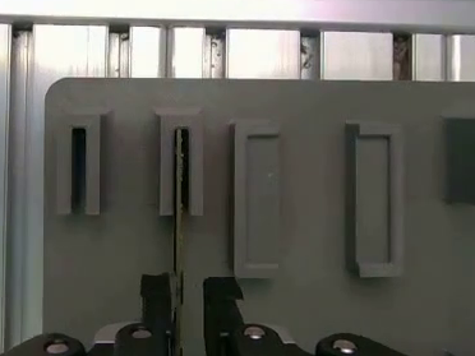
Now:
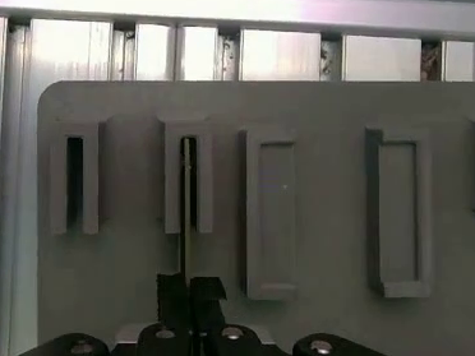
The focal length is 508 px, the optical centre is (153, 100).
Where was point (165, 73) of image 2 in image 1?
[158, 71]
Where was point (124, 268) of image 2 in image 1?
[125, 251]
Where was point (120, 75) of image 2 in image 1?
[117, 74]
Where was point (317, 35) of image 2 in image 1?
[296, 32]
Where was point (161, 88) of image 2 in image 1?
[156, 84]
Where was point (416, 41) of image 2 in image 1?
[388, 35]
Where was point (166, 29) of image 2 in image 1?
[158, 31]
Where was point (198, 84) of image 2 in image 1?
[190, 81]
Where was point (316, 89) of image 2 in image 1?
[298, 87]
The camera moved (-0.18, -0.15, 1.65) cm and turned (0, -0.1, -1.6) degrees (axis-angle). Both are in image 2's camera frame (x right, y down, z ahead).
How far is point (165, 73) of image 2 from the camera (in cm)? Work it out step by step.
In image 1: (158, 71)
Lens distortion: small
Corrected for the turn = (158, 71) rotated by (0, 0.1, 1.6) degrees = (160, 71)
Shift in x = 160 - 165 = -5 px, too small to triangulate
Estimated depth ≈ 19.1 cm
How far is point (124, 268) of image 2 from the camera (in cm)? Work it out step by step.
In image 1: (125, 251)
Lens distortion: small
Corrected for the turn = (125, 251) rotated by (0, 0.1, 1.6) degrees = (122, 250)
Shift in y = 250 - 268 = -18 px
Pixels from centre = 250 - 100 = 150 px
Depth = (focal length * move down - pixels from centre * move ahead) / shift = (508 * (-0.15) - 150 * 1.65) / (-18) = (-76.2 - 247.5) / (-18) = -323.7 / (-18) = 18.0 cm
